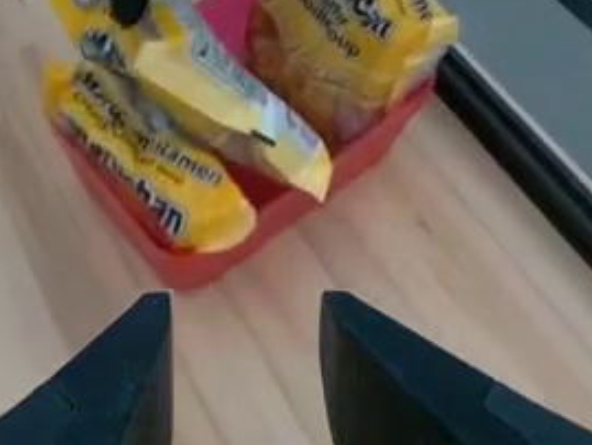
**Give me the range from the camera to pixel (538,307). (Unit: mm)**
415 millimetres

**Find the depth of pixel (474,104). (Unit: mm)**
457 millimetres

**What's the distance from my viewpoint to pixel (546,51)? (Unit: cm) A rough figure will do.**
164 centimetres

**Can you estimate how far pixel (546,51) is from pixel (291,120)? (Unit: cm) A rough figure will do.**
145 centimetres

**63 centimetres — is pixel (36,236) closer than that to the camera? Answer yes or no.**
Yes

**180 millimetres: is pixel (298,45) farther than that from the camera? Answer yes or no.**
Yes

